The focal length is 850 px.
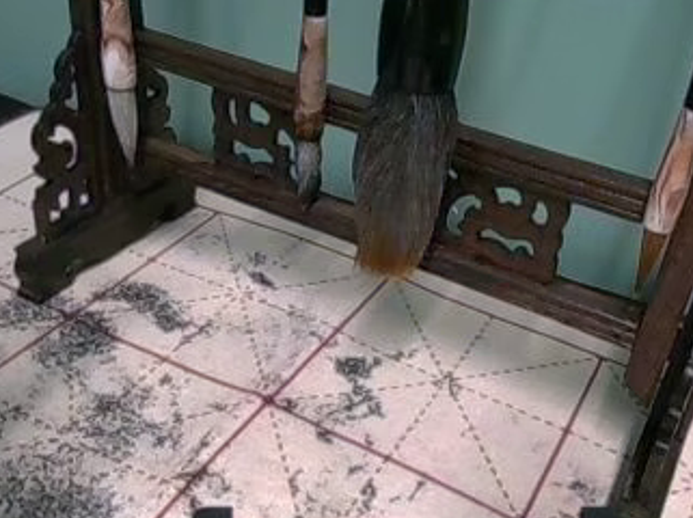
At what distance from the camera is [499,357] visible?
0.339 m

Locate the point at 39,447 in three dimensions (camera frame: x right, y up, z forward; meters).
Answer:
(-0.103, -0.064, 0.287)

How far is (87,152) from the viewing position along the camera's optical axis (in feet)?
1.141

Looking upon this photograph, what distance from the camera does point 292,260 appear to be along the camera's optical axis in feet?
1.262

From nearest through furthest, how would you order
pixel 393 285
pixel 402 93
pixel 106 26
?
pixel 402 93 → pixel 106 26 → pixel 393 285

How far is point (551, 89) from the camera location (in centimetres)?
35.9

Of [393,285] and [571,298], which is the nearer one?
[571,298]

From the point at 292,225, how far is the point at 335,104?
0.128 m

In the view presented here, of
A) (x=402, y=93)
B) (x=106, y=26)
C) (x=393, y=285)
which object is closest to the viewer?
(x=402, y=93)

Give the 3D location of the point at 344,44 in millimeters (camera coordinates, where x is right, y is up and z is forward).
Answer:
(-1, 99, 394)

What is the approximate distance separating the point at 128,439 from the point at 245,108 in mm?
125

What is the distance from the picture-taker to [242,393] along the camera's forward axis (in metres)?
0.313

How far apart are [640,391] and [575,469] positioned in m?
0.038

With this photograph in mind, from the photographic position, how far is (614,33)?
336mm

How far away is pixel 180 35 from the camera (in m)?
0.436

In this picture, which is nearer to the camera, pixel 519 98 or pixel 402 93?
pixel 402 93

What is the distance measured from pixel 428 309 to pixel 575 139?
0.097 metres

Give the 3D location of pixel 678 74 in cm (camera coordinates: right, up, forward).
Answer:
(13.1, 7.3, 33.2)

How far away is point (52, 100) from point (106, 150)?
0.033 m

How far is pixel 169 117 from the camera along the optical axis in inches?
15.09

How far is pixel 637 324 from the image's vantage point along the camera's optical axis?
268mm

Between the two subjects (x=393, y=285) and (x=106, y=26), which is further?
(x=393, y=285)

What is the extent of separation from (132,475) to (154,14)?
0.836 ft
